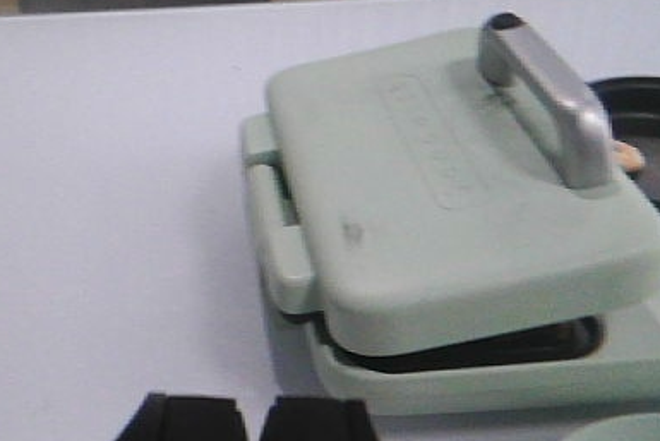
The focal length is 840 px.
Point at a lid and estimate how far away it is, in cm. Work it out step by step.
Position in the image: (467, 208)
Edges: (297, 216), (611, 151)
Apparent span = √((611 - 297)² + (216 - 151)²) = 321 px
Real span ≈ 15.7 cm
Depth = focal length × real span / apparent span = 840 × 15.7 / 321 = 41.1 cm
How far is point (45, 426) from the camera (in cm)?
46.1
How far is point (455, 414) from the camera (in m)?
0.46
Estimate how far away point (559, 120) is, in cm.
41.0
